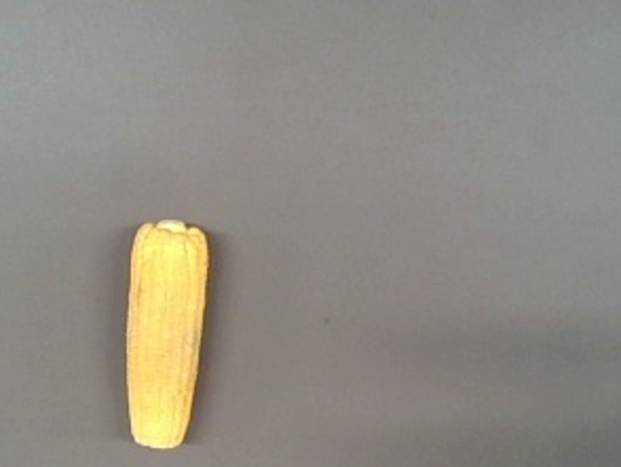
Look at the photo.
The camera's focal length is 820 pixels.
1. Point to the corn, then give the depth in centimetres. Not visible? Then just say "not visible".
(167,332), 52.7 centimeters
